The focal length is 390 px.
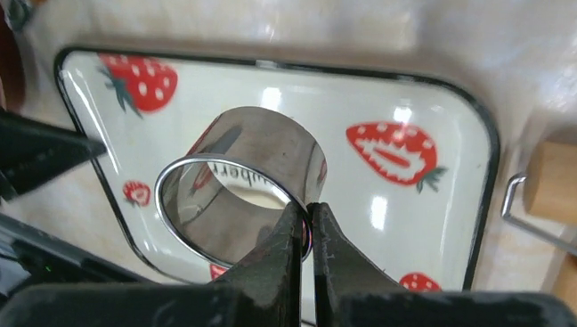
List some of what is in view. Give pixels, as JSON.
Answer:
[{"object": "silver metal ring cutter", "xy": [241, 180]}]

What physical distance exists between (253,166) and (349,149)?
145 millimetres

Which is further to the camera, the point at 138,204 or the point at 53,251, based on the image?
the point at 53,251

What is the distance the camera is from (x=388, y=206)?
0.27 meters

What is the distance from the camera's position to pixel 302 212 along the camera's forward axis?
0.424 ft

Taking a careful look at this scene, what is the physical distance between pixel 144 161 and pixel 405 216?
248 millimetres

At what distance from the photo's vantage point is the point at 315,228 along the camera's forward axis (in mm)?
114

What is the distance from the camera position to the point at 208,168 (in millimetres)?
171

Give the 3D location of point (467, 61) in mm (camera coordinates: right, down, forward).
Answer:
(96, -55, 197)

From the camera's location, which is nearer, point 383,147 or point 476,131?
point 476,131

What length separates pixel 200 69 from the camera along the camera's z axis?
0.28 metres

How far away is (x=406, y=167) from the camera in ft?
0.81

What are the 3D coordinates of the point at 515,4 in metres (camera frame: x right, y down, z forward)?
(0.109, -0.076, 0.173)

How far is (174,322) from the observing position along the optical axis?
0.03 meters

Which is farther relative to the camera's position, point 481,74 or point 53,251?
point 53,251

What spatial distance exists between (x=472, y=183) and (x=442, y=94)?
6.3 centimetres

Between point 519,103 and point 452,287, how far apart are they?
15.6 cm

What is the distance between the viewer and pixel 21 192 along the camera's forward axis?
1.140 ft
